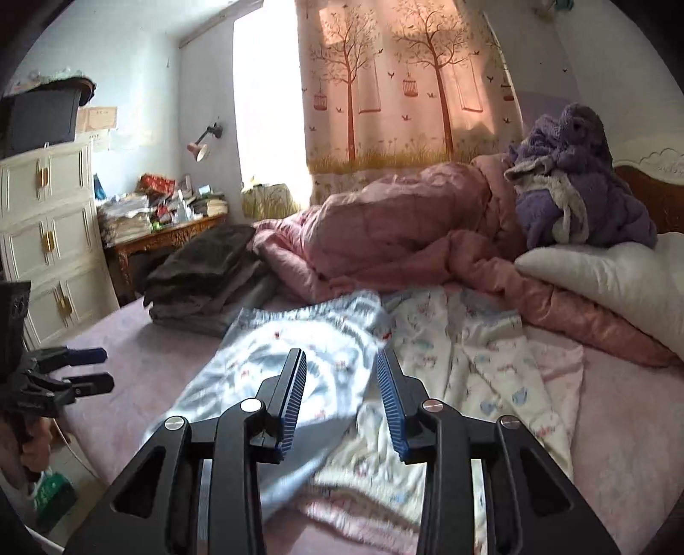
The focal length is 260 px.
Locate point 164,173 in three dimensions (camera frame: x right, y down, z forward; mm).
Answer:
(-1404, -906, 1584)

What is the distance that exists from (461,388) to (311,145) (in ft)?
4.668

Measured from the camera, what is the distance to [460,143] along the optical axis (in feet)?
3.638

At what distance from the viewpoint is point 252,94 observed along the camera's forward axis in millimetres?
1331

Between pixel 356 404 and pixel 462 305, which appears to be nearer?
pixel 356 404

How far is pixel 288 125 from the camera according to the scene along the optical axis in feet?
4.472

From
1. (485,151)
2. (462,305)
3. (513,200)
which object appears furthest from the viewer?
(485,151)

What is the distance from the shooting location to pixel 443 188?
53.0 centimetres

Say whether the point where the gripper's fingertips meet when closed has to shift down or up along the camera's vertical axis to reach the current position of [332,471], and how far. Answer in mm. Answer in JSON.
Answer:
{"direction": "down", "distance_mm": 121}

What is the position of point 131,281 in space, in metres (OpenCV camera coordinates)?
(-1.099, -0.035, 1.041)

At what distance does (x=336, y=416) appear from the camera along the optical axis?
234mm

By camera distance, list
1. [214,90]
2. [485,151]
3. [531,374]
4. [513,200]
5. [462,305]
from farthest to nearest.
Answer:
[214,90] > [485,151] > [513,200] > [462,305] > [531,374]

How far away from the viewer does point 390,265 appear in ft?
1.700

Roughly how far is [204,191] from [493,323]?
184.5 centimetres

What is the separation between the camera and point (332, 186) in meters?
1.394

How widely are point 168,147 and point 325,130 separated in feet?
4.496

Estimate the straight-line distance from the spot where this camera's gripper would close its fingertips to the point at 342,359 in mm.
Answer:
199

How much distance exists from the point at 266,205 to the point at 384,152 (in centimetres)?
82.4

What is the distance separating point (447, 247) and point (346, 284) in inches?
8.69

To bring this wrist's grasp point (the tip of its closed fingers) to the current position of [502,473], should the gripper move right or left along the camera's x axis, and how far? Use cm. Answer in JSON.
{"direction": "right", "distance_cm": 4.1}

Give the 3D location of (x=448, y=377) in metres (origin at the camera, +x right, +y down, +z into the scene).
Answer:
(0.130, 0.109, 0.289)

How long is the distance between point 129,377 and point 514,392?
0.593m

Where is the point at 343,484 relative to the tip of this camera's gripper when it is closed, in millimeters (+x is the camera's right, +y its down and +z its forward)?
(0, 122, 39)

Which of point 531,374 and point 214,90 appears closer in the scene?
point 531,374

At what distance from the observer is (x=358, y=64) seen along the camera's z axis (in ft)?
3.545

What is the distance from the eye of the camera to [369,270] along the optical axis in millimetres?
529

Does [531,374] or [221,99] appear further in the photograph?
[221,99]
